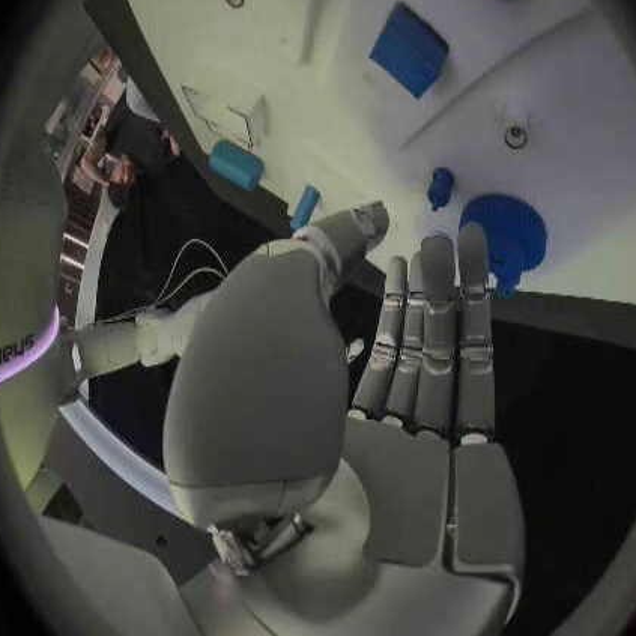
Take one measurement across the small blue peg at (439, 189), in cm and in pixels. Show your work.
True span: about 2.0 cm
Opposite edges: (436, 209), (444, 169)
Span in pixels = sqrt((444 - 436)^2 + (209 - 169)^2) = 41 px
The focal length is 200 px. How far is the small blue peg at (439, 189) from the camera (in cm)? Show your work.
Distance from the camera = focal length * true span / span in pixels = 200 * 2.0 / 41 = 9.8 cm
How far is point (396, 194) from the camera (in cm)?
14.3
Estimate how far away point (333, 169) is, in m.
0.152
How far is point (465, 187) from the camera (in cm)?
10.1
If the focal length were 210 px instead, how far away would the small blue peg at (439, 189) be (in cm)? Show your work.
Distance from the camera = focal length * true span / span in pixels = 210 * 2.0 / 41 = 10.2 cm
